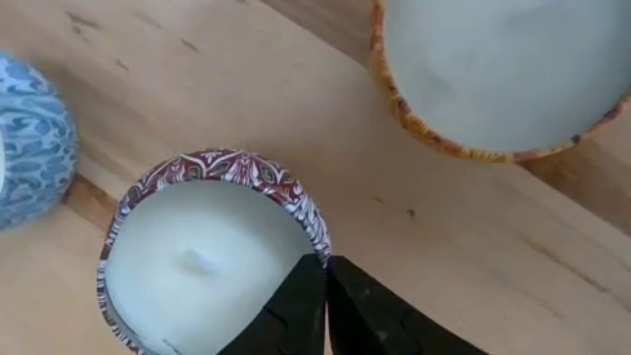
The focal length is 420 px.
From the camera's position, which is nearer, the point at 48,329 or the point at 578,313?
the point at 578,313

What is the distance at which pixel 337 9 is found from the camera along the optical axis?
133mm

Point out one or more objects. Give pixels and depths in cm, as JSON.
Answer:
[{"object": "red-patterned candle tin", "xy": [208, 270], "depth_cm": 11.3}, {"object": "orange-patterned candle tin", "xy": [515, 56], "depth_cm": 9.5}]

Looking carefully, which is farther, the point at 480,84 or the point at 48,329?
the point at 48,329

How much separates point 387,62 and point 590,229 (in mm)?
84

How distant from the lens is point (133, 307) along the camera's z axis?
4.28 inches

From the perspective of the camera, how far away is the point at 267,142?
14.4cm

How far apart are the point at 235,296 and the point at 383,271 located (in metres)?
0.06

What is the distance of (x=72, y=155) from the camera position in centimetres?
14.2

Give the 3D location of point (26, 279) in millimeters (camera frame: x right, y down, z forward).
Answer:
(-128, 45, 174)

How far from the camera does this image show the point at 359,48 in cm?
13.4

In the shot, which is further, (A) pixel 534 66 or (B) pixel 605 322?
(B) pixel 605 322

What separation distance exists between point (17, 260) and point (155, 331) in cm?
10.8

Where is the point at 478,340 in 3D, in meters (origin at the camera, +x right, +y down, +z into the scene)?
(0.055, 0.055, 0.142)

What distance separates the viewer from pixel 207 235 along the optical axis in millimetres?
111

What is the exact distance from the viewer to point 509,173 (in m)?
0.13

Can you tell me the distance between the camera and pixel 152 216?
107 millimetres
